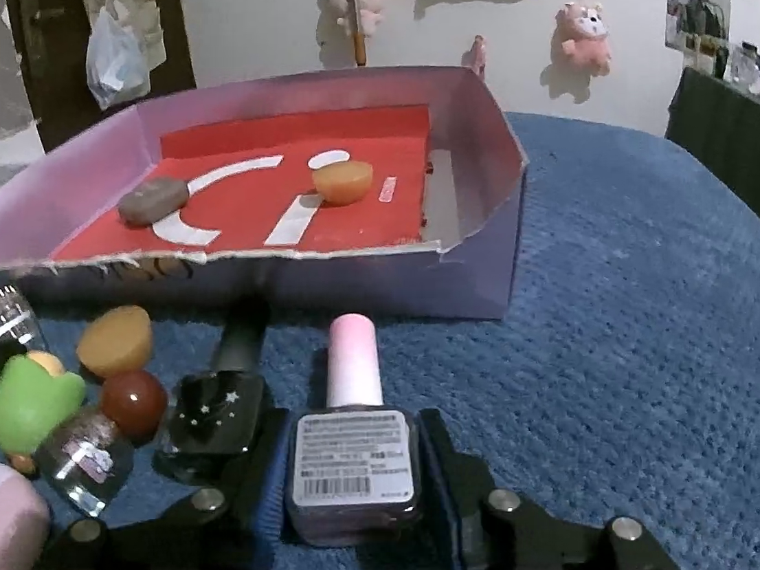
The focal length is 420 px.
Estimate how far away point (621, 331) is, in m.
0.154
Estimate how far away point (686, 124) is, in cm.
99.9
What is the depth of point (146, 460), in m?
0.131
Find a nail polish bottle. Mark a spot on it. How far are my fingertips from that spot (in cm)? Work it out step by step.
Where the fingertips would meet: at (357, 430), depth: about 12.9 cm
Nail polish bottle: at (354, 474), depth: about 9.8 cm
Ahead = object depth - fingertip depth = 9.8 - 12.9 = -3.1 cm
Right of the fingertips: about -0.1 cm
Down from the fingertips: about 0.3 cm
Distance = sqrt(ahead^2 + right^2 + down^2) = sqrt((-3.1)^2 + (-0.1)^2 + 0.3^2) = 3.1 cm
